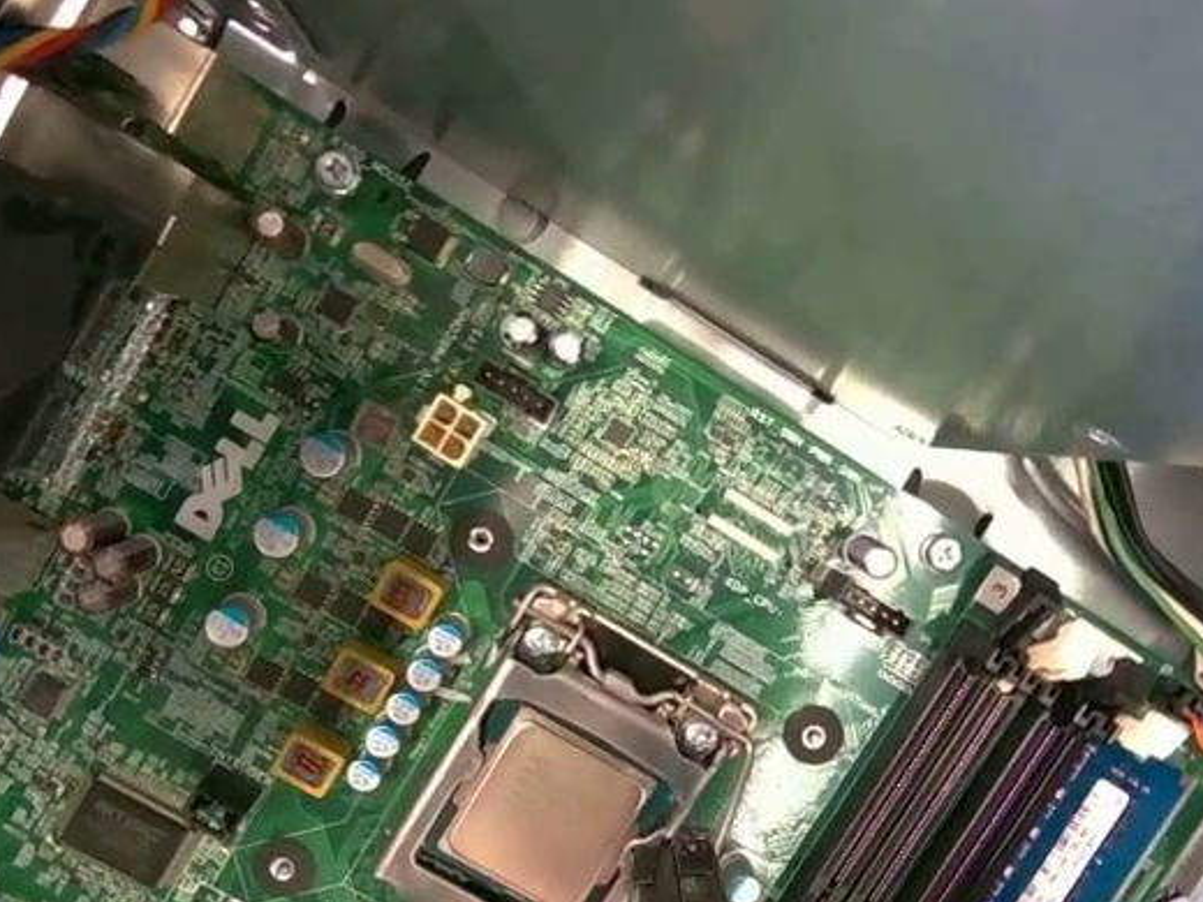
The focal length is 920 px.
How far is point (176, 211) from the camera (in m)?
0.135
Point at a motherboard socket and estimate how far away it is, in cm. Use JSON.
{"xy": [574, 780], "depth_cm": 17.2}
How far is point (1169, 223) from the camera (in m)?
0.060
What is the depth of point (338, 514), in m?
0.171
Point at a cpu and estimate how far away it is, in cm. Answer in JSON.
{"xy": [551, 819], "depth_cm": 17.3}
